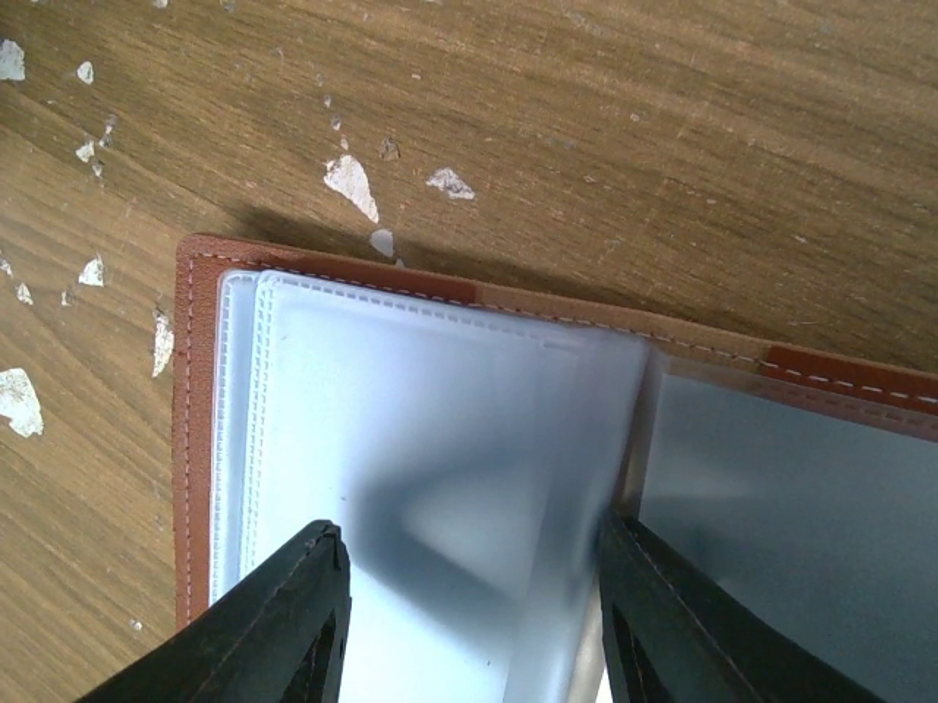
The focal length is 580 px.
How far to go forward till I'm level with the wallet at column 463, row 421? Roughly 9 mm
